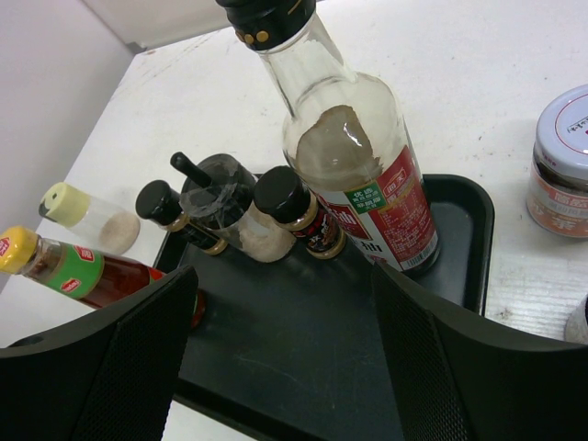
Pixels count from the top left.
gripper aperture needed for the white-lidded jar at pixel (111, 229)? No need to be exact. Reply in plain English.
From the image, the width of the white-lidded jar at pixel (111, 229) is estimated at 5 centimetres.
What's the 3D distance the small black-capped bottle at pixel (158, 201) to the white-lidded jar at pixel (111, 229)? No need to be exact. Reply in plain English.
The vector from the small black-capped bottle at pixel (158, 201) to the white-lidded jar at pixel (111, 229) has a length of 18 centimetres.
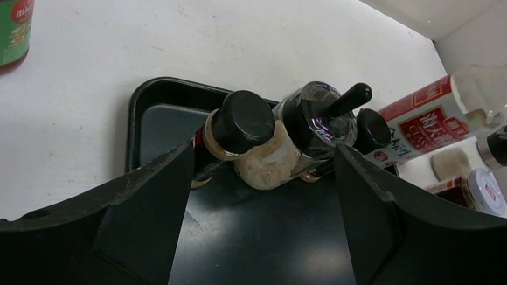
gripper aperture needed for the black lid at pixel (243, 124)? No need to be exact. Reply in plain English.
From the image, the width of the black lid at pixel (243, 124) is estimated at 4 centimetres.
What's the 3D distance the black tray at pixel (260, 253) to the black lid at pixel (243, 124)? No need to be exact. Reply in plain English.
The vector from the black tray at pixel (260, 253) to the black lid at pixel (243, 124) has a length of 14 centimetres.
